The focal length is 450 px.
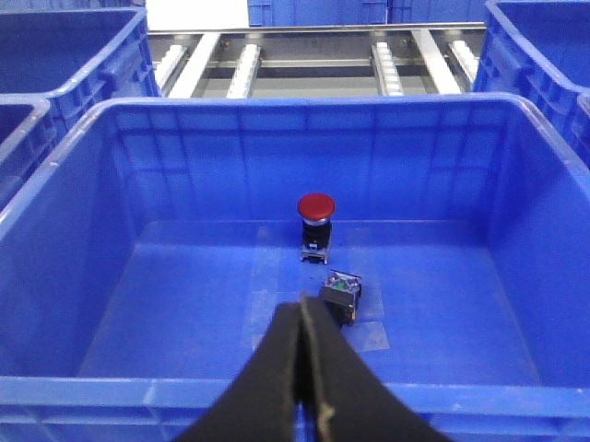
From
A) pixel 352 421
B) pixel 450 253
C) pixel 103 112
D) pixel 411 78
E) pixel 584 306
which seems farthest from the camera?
pixel 411 78

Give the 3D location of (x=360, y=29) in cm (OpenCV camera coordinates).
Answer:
(16.1, -42.4, 107.0)

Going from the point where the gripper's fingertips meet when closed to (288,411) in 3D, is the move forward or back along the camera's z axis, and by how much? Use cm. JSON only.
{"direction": "back", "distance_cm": 4.8}

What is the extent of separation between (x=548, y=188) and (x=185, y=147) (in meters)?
0.349

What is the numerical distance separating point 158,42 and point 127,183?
27.99 inches

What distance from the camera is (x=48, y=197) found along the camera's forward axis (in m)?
0.364

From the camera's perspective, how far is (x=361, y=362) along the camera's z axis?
0.082 meters

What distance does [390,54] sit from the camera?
3.356 feet

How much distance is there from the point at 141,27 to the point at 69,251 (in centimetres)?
44.0

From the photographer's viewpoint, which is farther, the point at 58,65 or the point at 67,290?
the point at 58,65

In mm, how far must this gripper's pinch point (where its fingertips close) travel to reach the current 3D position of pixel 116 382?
150

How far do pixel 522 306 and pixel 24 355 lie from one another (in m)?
0.414

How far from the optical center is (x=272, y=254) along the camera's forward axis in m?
0.514

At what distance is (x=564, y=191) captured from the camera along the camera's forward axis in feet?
1.160

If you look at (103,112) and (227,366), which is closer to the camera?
(227,366)

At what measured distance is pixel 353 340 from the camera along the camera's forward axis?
0.426 m

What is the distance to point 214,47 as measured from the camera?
40.25 inches

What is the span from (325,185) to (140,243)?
22.6 cm

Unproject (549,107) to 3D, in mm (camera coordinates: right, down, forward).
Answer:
(281, -113, 499)

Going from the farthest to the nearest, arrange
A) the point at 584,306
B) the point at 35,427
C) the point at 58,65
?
the point at 58,65 → the point at 584,306 → the point at 35,427

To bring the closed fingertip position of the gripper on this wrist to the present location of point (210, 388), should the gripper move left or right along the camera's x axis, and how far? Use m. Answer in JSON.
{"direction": "left", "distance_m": 0.043}

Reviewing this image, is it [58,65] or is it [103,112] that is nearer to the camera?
[103,112]

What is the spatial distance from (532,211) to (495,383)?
15.2 centimetres

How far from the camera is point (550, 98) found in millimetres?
494

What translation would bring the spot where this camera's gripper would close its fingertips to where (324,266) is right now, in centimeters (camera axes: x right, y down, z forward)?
(3.2, 3.0, 38.1)

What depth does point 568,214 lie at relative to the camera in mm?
349

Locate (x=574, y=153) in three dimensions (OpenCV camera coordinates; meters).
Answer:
(0.225, -0.045, 0.364)
